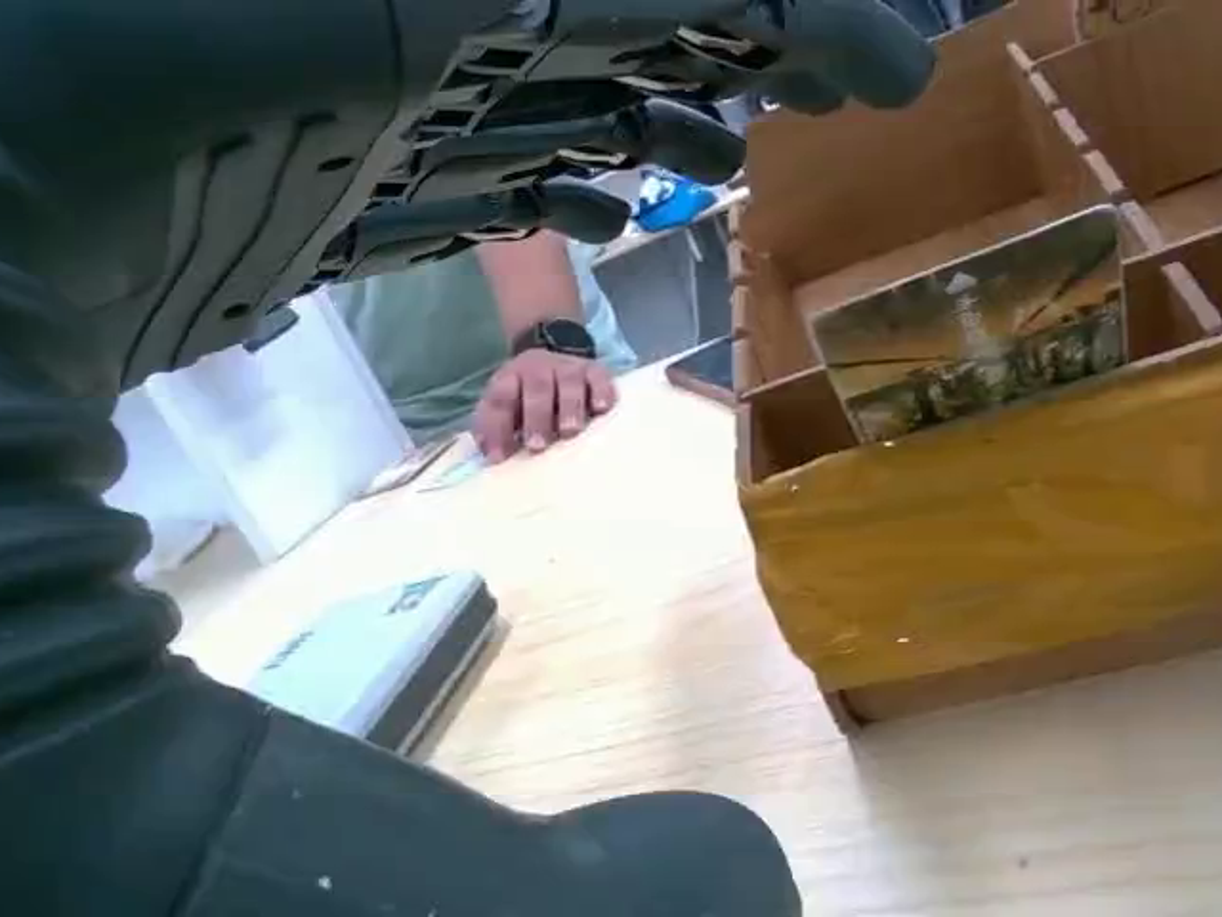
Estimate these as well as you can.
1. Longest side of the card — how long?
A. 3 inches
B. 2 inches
B. 2 inches
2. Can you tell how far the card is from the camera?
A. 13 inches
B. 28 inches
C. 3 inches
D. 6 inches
D. 6 inches
